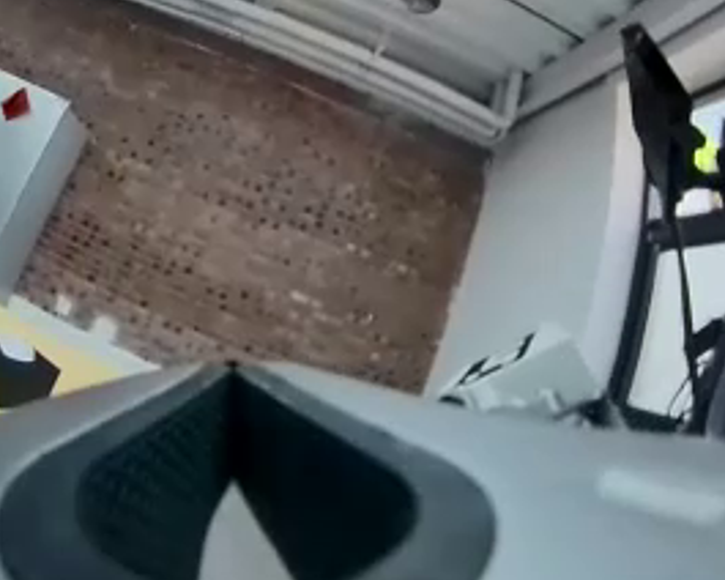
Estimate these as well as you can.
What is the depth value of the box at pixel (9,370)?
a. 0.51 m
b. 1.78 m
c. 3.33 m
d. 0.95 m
a. 0.51 m
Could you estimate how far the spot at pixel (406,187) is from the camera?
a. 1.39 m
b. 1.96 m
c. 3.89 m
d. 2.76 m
d. 2.76 m
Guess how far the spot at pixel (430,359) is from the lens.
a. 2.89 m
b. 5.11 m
a. 2.89 m
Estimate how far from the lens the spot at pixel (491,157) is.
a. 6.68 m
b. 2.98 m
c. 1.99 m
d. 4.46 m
b. 2.98 m
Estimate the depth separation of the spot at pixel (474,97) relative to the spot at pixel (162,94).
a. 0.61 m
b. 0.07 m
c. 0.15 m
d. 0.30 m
a. 0.61 m
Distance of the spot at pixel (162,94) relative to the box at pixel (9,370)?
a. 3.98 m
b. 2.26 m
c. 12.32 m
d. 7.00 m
b. 2.26 m
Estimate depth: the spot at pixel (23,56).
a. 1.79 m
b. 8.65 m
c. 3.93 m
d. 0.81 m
a. 1.79 m
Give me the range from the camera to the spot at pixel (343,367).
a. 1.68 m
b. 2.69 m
b. 2.69 m
